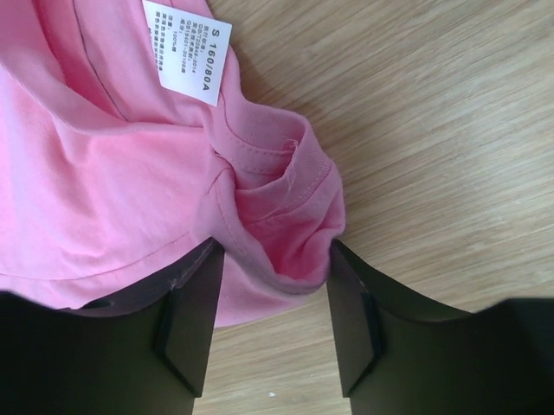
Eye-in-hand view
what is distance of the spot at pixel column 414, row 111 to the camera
Close to 126 millimetres.
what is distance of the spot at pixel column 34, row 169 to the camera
Close to 165 millimetres.
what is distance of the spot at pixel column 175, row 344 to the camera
Close to 80 millimetres.
